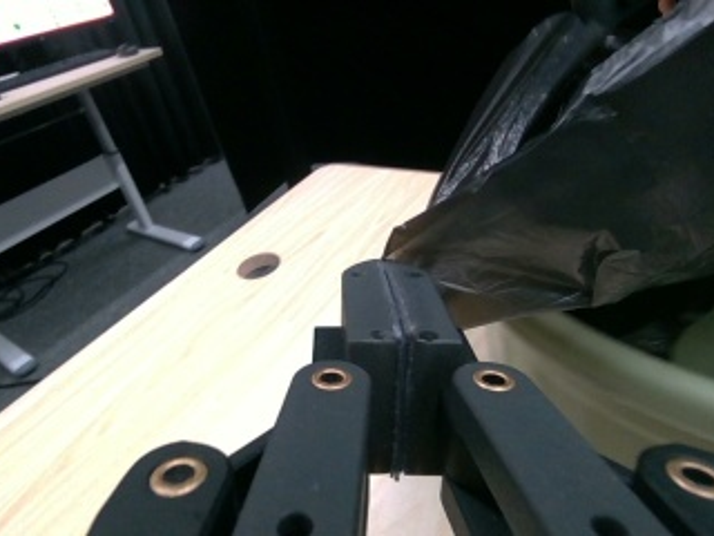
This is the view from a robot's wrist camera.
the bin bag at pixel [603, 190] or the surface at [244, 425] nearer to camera the bin bag at pixel [603, 190]
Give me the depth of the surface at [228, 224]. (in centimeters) 208.2 centimeters
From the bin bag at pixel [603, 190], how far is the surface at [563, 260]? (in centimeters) 2.3 centimeters
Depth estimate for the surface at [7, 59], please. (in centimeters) 177.5 centimeters
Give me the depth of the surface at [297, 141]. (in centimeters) 178.0 centimeters
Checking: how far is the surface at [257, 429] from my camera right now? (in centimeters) 35.9 centimeters
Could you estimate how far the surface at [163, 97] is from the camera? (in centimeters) 238.0 centimeters
